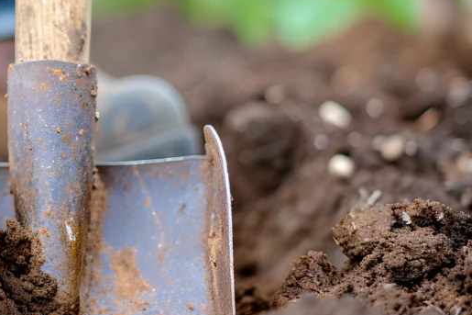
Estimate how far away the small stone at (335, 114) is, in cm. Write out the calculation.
Edge pixels: (319, 106), (350, 122)
Real size ≈ 2.3 cm
Size in pixels = sqrt((350 - 319)^2 + (122 - 106)^2) = 35 px
Focal length ≈ 2590 px
Depth = focal length * real size / size in pixels = 2590 * 2.3 / 35 = 170.2 cm
